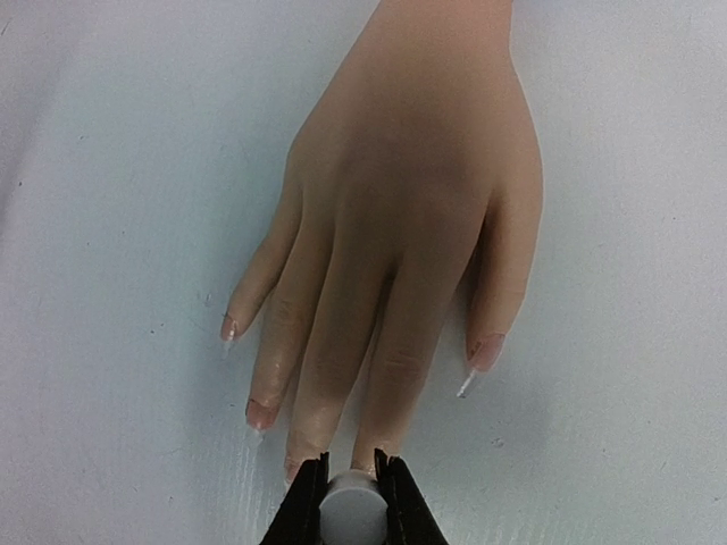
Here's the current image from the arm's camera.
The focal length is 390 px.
1. Tell me the distance from the camera to the nails at (x=260, y=412).
(1) 6 cm (2) 26 cm (3) 3 cm (4) 13 cm
4
2. If I drew a straight line from the nails at (x=260, y=412) to the small white cap at (x=352, y=513), how long would it be?
(1) 4 cm (2) 12 cm (3) 7 cm (4) 20 cm
3
3. Find the distance between pixel (x=94, y=265) and the camera.
(1) 3 cm (2) 5 cm (3) 9 cm (4) 16 cm
4
4. how far is pixel (x=94, y=265) from pixel (x=74, y=125) in real life
(1) 10 cm (2) 5 cm
1
5. please estimate depth for pixel (x=93, y=234)
(1) 4 cm (2) 33 cm (3) 8 cm (4) 16 cm
4
6. Find the distance between the small white cap at (x=352, y=513) and the camera.
(1) 7 cm (2) 2 cm (3) 4 cm (4) 13 cm
1
